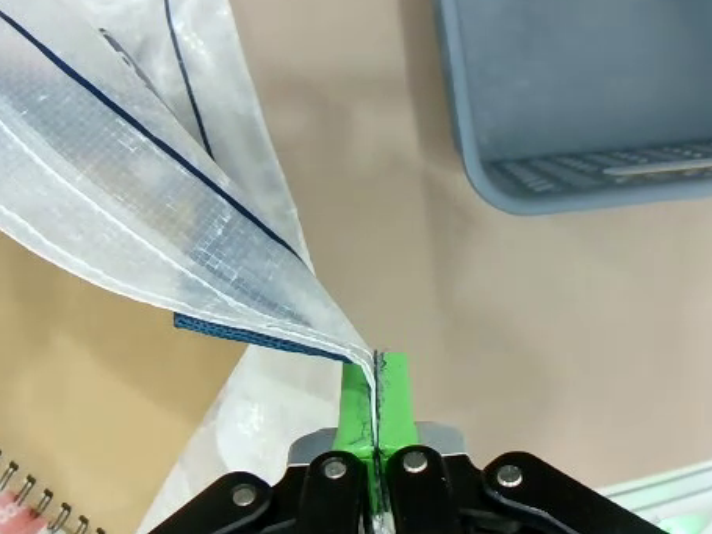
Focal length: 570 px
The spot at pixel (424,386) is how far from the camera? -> Roughly 36.2 centimeters.
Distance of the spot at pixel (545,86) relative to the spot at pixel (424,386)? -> I'd say 20.4 centimeters.
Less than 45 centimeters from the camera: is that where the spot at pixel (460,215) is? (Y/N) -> Y.
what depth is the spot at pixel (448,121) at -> 32.5 centimeters from the camera.
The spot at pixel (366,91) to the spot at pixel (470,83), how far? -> Looks like 6.1 centimeters.
